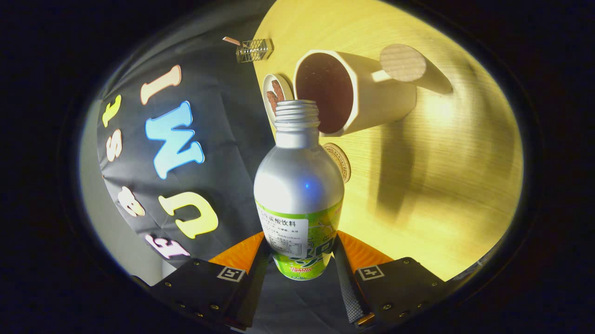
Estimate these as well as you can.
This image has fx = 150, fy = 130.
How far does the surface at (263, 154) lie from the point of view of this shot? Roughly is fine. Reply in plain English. From the look of it, the surface at (263, 154) is 701 millimeters from the camera.
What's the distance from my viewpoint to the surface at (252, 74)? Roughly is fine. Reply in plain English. From the viewpoint of this photo, the surface at (252, 74) is 583 millimeters away.
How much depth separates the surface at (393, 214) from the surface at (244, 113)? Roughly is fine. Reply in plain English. Relative to the camera, the surface at (244, 113) is deeper than the surface at (393, 214) by 403 millimeters.
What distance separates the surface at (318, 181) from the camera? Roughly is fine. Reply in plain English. The camera is separated from the surface at (318, 181) by 85 millimeters.
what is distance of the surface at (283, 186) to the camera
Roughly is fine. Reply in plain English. The picture puts the surface at (283, 186) at a depth of 83 millimeters.
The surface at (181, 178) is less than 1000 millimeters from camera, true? Yes.
